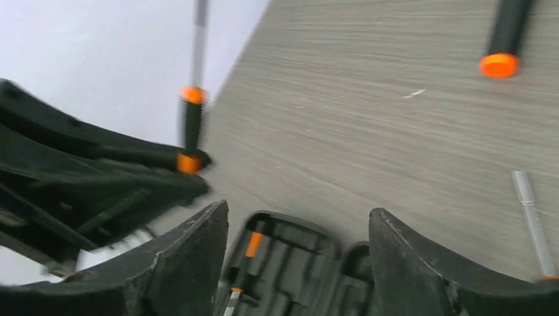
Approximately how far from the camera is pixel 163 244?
10.1 cm

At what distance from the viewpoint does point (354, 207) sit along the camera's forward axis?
1.441ft

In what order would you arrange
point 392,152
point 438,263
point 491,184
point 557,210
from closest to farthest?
point 438,263, point 557,210, point 491,184, point 392,152

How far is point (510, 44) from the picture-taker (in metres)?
0.36

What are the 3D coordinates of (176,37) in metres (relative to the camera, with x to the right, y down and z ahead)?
(-0.201, -0.235, 0.732)

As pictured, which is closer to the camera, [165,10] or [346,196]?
[346,196]

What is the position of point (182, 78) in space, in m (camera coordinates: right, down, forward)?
(-0.197, -0.162, 0.759)

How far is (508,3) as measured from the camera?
0.38 m

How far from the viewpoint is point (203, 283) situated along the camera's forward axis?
0.12 metres

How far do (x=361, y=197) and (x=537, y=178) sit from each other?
186 mm

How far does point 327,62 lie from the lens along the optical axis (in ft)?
1.90

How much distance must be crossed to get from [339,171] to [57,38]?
0.51 metres

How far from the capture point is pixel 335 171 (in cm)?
48.1

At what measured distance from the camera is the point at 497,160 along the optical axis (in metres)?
0.35

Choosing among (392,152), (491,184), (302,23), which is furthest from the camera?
(302,23)

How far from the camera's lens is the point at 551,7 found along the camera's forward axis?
37.4 cm

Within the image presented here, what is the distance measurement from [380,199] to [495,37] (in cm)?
21.5

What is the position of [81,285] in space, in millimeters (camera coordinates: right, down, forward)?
(-37, 24, 69)

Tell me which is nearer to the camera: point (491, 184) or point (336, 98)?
point (491, 184)

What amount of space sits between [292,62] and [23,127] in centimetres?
49.3

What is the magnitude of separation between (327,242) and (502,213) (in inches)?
7.40

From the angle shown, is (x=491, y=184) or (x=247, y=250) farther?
(x=247, y=250)

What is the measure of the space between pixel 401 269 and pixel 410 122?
0.37 metres
